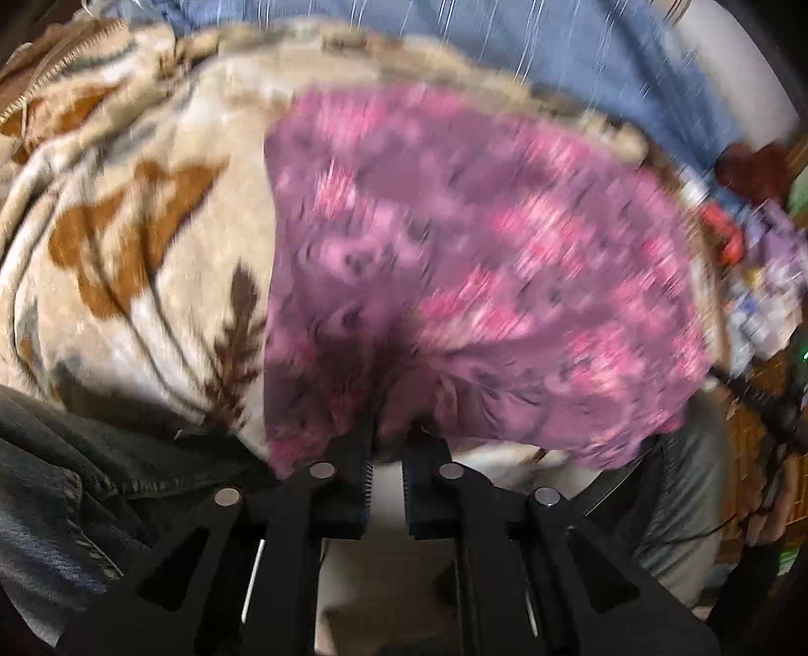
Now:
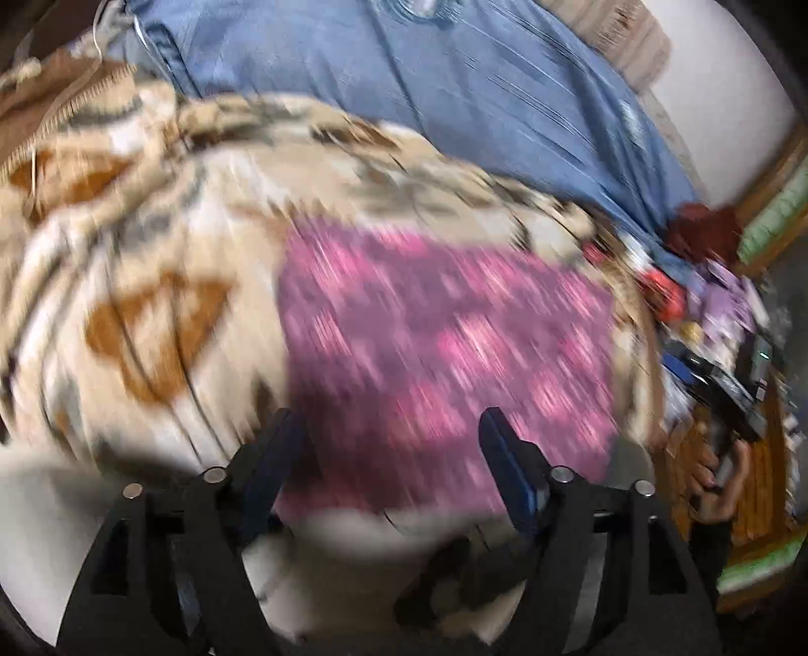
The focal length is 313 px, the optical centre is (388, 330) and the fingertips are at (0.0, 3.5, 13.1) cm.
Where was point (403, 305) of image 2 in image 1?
[440, 166]
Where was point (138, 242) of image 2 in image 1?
[123, 152]
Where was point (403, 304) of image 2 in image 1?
[441, 165]
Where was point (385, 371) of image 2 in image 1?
[417, 242]
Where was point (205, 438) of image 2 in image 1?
[167, 351]
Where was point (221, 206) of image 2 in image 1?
[215, 101]
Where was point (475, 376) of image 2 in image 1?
[542, 263]
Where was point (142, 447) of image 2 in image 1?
[102, 371]
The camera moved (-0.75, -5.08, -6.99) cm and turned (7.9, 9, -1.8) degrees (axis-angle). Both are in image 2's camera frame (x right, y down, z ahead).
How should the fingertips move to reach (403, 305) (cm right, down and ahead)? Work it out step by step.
Same point in image 1: (440, 166)
Lens distortion: too large to triangulate
Depth ≈ 23.9 cm
Right of the camera = (x - centre x) × depth / focal length = (403 - 388) × 23.9 / 313 = 1.1 cm
Down from the camera = (y - centre y) × depth / focal length = (305 - 330) × 23.9 / 313 = -1.9 cm
Offset = (right, down, depth) - fingertips = (1.1, -1.9, 23.9) - (0.0, 3.5, 13.1) = (1.1, -5.4, 10.8) cm
Would the fingertips close on that exact spot? no
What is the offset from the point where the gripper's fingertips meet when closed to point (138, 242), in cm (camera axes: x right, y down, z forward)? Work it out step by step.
Same point in image 1: (123, 152)
Lens distortion: too large to triangulate
Depth ≈ 20.3 cm
Right of the camera ≈ -22.2 cm
Down from the camera ≈ -7.8 cm
Offset = (right, down, depth) - fingertips = (-22.2, -7.8, 20.3) - (0.0, 3.5, 13.1) = (-22.2, -11.3, 7.2) cm
Would the fingertips close on that exact spot? no
